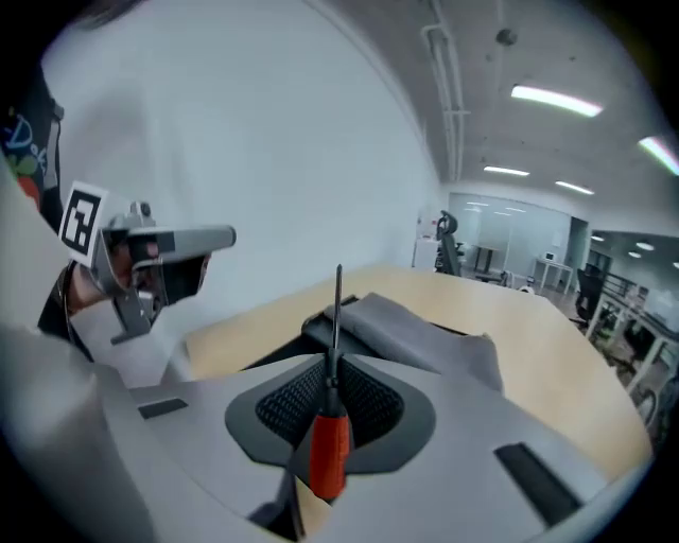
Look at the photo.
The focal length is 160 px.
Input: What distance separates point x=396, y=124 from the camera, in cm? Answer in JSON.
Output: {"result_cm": 97.2}
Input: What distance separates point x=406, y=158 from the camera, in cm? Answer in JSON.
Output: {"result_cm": 123.1}
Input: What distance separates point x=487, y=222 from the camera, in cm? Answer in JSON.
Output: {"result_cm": 280.2}
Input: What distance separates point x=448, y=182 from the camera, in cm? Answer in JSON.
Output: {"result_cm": 314.4}
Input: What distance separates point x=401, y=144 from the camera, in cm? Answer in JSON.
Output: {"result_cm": 109.9}
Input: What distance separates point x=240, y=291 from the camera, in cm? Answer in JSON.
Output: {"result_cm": 41.3}
